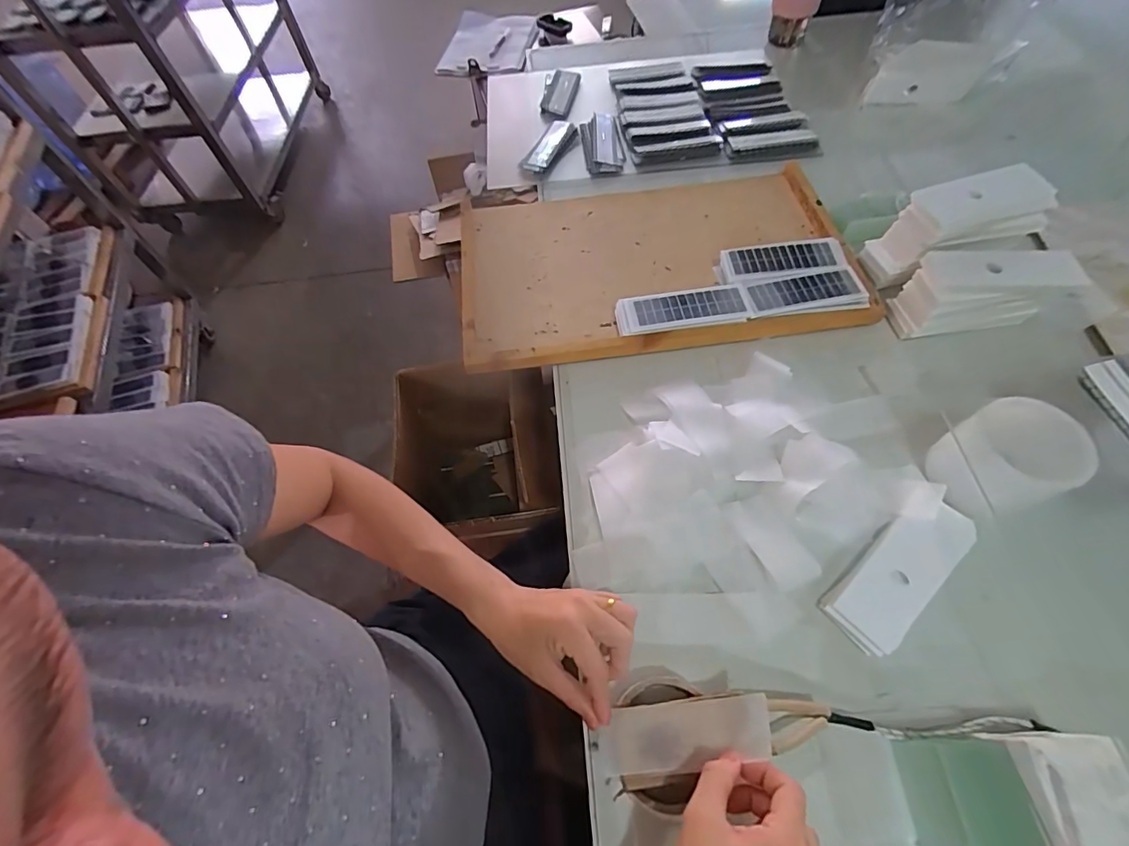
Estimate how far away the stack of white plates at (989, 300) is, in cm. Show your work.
Endpoints: (888, 309), (1091, 280)
True size: about 23.5 cm
Size in pixels = sqrt((1091 - 888)^2 + (309 - 280)^2) = 205 px
Focal length: about 490 px
Depth = focal length * true size / size in pixels = 490 * 23.5 / 205 = 56.2 cm
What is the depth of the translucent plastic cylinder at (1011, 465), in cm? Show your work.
Endpoints: (929, 480), (1075, 419)
True size: about 14.5 cm
Size in pixels = sqrt((1075 - 929)^2 + (480 - 419)^2) = 158 px
Depth = focal length * true size / size in pixels = 490 * 14.5 / 158 = 45.0 cm
